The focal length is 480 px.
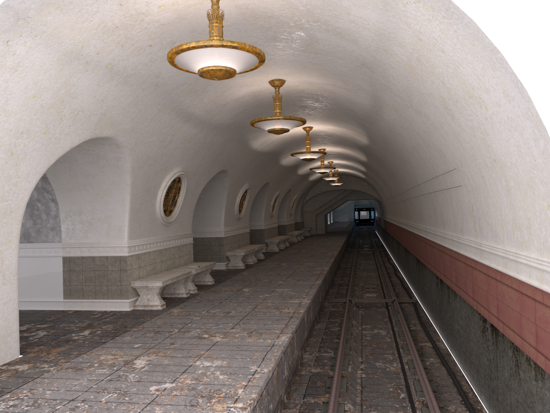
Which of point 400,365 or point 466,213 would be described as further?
point 400,365

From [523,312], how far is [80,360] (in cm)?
482

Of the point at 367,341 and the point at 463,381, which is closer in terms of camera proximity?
the point at 463,381

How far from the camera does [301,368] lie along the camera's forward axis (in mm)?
8202

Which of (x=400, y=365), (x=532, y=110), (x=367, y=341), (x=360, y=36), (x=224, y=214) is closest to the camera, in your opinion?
(x=532, y=110)

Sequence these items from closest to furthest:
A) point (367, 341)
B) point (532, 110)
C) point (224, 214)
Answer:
point (532, 110) → point (367, 341) → point (224, 214)

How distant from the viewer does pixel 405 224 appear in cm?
1628

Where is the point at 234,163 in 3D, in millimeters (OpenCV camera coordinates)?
(-1127, -1187, 13243)

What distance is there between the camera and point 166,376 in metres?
4.96

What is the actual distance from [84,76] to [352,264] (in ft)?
61.9

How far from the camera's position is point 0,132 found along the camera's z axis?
5077 mm

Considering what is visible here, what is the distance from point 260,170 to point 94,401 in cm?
1246

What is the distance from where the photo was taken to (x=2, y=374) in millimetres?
5165

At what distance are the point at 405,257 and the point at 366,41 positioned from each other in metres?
13.5

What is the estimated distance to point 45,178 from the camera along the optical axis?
8426mm

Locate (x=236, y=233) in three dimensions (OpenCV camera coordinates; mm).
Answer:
(-1291, 881, 15790)

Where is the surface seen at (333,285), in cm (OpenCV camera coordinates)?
(209, 284, 1708)

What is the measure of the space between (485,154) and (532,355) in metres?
1.96

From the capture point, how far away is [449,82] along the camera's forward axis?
464 centimetres

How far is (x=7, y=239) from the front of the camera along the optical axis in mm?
5619

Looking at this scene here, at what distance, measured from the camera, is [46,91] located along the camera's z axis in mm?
5314

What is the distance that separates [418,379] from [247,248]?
29.0ft

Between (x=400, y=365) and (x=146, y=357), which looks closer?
(x=146, y=357)
